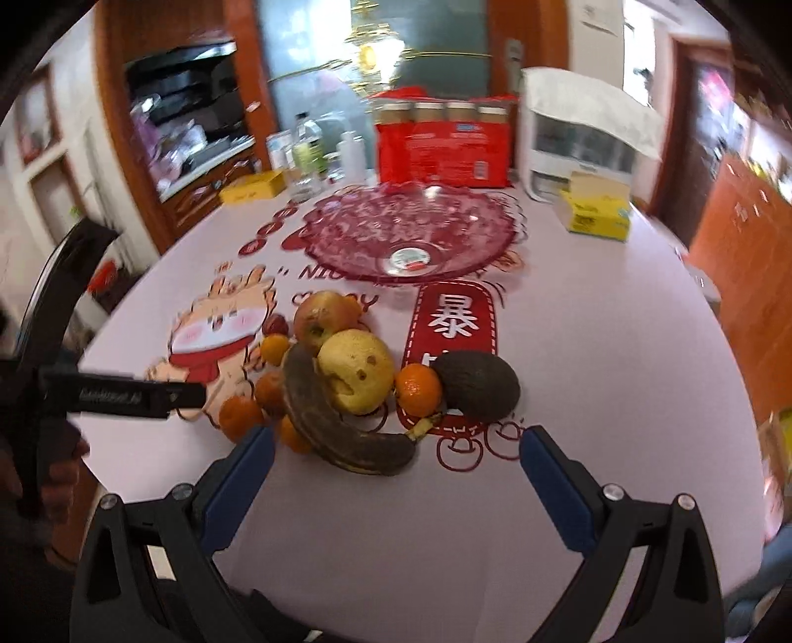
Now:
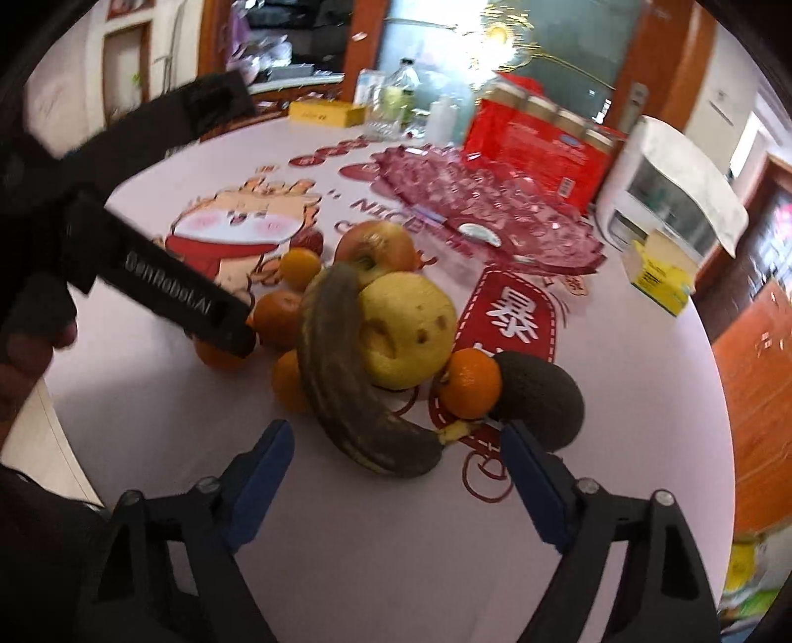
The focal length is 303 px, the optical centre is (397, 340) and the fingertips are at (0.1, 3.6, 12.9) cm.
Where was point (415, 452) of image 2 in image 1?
[388, 452]
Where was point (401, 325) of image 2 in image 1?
[346, 372]
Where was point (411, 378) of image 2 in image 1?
[368, 404]
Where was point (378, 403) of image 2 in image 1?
[350, 428]
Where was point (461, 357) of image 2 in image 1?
[403, 375]
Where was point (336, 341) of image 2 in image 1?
[307, 398]
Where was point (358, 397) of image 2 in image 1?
[333, 429]
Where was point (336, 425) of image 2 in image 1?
[326, 451]
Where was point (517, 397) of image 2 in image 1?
[454, 389]
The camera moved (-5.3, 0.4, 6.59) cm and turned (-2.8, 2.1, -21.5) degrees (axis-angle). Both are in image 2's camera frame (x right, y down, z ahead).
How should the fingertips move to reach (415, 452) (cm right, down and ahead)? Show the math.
In image 1: (388, 452)
Lens distortion: small
Corrected for the turn = (388, 452) rotated by (2.8, -2.1, 21.5) degrees = (340, 423)
Disparity in x = 340 - 415 = -75 px
Pixels from centre = 340 - 397 = -57 px
Depth = (focal length × move right - pixels from centre × move ahead) / disparity = (303 × (-5.3) - (-57) × 6.59) / (-75) = (-1605.9 - (-375.63)) / (-75) = -1230.27 / (-75) = 16.4 cm
Right of the camera ≈ 1.1 cm
Down from the camera ≈ 6.4 cm
From the fingertips = (right, down, depth) - fingertips = (1.1, 6.4, 16.4) - (0.1, 3.6, 12.9) = (1.0, 2.8, 3.5) cm
Between the fingers? no
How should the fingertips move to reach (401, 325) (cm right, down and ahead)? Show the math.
In image 1: (346, 372)
Lens distortion: small
Corrected for the turn = (346, 372) rotated by (2.8, -2.1, 21.5) degrees = (329, 335)
Disparity in x = 329 - 401 = -72 px
Pixels from centre = 329 - 397 = -68 px
Depth = (focal length × move right - pixels from centre × move ahead) / disparity = (303 × (-5.3) - (-68) × 6.59) / (-72) = (-1605.9 - (-448.12)) / (-72) = -1157.78 / (-72) = 16.1 cm
Right of the camera = (x - centre x) × depth / focal length = (401 - 397) × 16.1 / 303 = 0.2 cm
Down from the camera = (y - centre y) × depth / focal length = (325 - 340) × 16.1 / 303 = -0.8 cm
From the fingertips = (right, down, depth) - fingertips = (0.2, -0.8, 16.1) - (0.1, 3.6, 12.9) = (0.1, -4.4, 3.2) cm
Between the fingers? no
